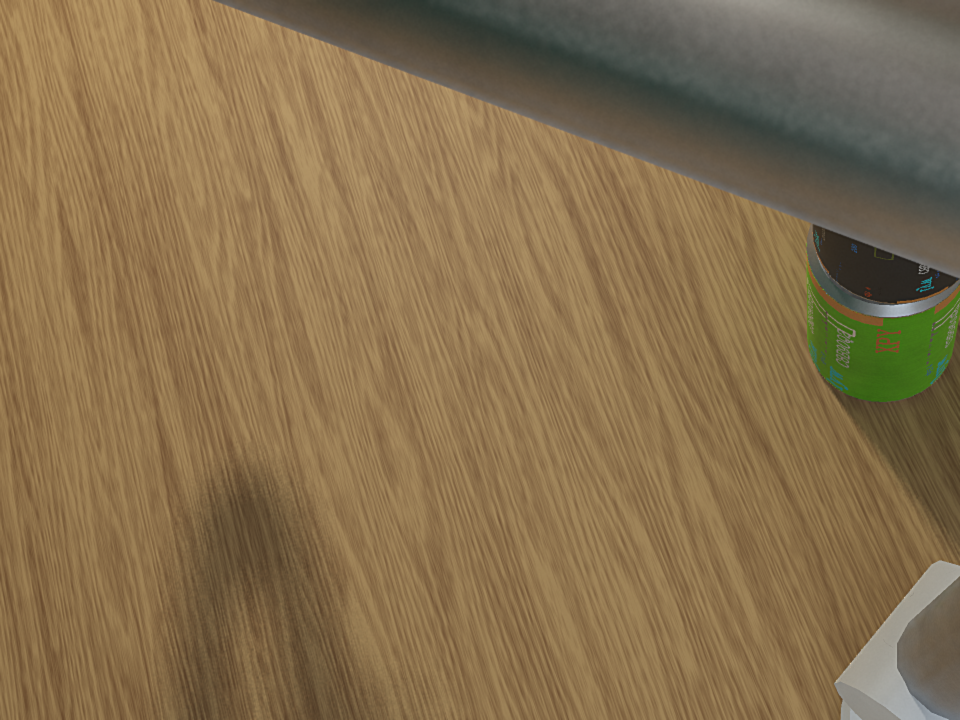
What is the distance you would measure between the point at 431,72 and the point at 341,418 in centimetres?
55.0

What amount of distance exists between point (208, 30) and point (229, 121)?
0.239ft

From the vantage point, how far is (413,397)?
850 mm

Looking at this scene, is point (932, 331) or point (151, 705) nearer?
point (932, 331)

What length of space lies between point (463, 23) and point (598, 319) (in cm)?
55.6

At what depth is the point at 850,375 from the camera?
77.3 centimetres

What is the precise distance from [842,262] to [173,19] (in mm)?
503

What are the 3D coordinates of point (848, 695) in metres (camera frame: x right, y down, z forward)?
(0.145, 0.132, 0.611)

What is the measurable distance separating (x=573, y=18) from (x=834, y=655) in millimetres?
534

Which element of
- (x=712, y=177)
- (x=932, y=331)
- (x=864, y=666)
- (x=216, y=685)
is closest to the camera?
(x=712, y=177)

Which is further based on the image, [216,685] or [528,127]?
[528,127]

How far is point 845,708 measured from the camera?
0.707 meters

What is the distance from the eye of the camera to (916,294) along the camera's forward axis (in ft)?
2.251

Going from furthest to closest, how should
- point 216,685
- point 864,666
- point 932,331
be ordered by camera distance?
point 216,685, point 932,331, point 864,666

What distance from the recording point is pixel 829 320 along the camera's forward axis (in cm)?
73.5

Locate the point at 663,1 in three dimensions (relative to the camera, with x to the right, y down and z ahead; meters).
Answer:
(0.032, -0.063, 0.272)

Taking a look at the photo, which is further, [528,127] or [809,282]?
[528,127]

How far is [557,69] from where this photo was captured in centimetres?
28.7

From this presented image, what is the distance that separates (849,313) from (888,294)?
0.091ft

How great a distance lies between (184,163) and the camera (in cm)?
94.4

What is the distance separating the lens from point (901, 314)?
70.0 centimetres

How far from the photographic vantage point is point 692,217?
33.91 inches

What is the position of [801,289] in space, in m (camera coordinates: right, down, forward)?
(0.172, -0.038, 0.831)
